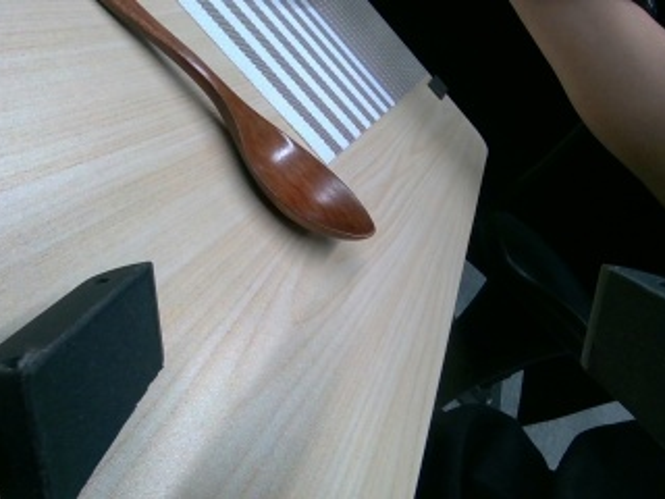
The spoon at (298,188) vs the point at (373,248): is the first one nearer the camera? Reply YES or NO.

YES

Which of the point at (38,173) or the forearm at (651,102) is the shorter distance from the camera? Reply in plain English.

I'd say the point at (38,173).

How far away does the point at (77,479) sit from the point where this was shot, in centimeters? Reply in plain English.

Approximately 6.3 centimeters.

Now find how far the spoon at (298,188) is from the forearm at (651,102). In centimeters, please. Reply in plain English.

approx 29.0 centimeters

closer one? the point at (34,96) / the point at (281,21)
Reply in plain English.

The point at (34,96) is nearer the lens.

